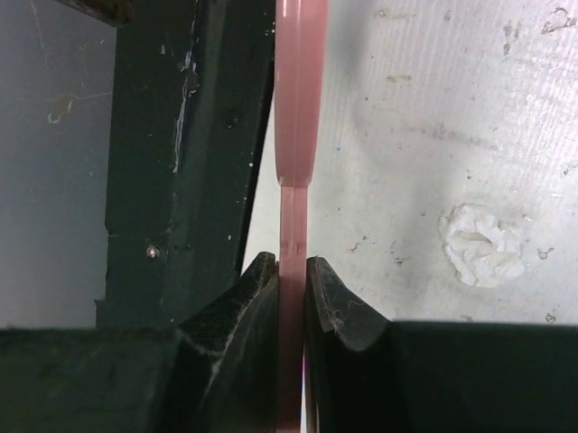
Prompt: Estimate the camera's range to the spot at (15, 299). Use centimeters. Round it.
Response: 42 centimeters.

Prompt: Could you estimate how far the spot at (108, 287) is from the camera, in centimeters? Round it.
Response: 36 centimeters.

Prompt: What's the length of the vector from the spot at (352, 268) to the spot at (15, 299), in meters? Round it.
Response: 0.38 meters.

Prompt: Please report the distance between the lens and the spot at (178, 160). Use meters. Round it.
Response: 0.30 meters.

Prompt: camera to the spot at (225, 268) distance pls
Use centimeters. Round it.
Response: 30 centimeters.

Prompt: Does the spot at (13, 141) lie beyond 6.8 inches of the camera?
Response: Yes.

